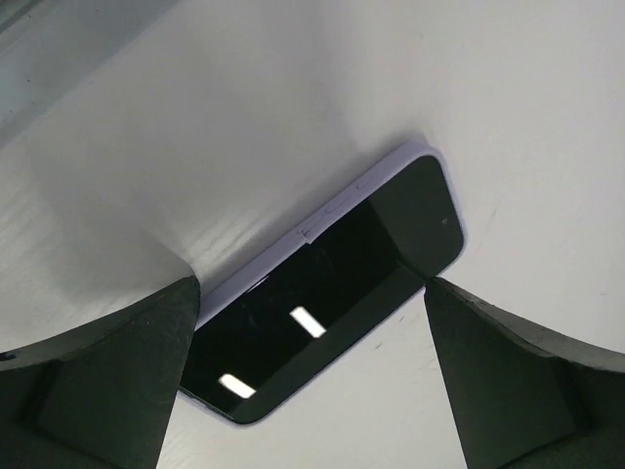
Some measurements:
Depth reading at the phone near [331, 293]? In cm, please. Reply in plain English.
I'd say 17.5 cm.

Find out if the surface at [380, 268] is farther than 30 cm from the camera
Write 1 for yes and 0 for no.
0

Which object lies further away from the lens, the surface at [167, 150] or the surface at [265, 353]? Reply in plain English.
The surface at [265, 353], by depth.

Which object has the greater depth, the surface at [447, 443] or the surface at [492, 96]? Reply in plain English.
That's the surface at [447, 443].

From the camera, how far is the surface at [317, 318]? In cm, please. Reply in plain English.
Its depth is about 17.8 cm.

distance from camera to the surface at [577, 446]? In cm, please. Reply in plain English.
Roughly 6.6 cm.

